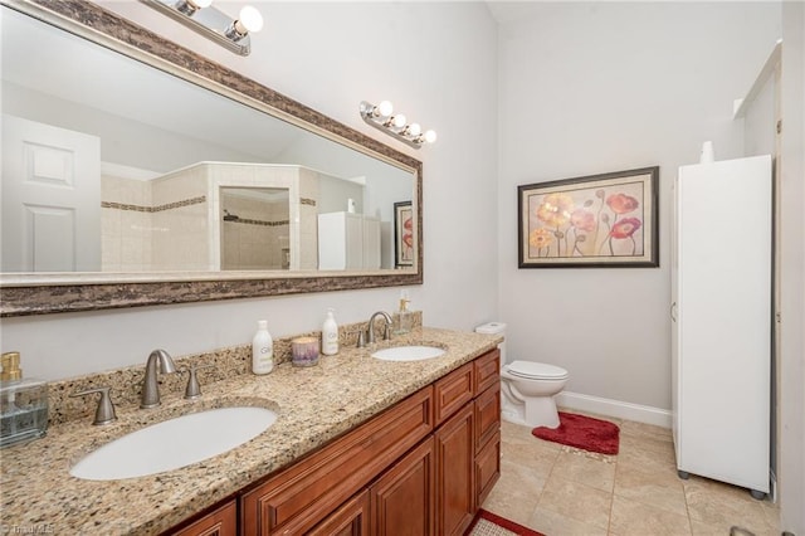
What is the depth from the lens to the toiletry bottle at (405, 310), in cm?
194.5
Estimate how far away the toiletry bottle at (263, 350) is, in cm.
118.9
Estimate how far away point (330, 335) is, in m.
1.468
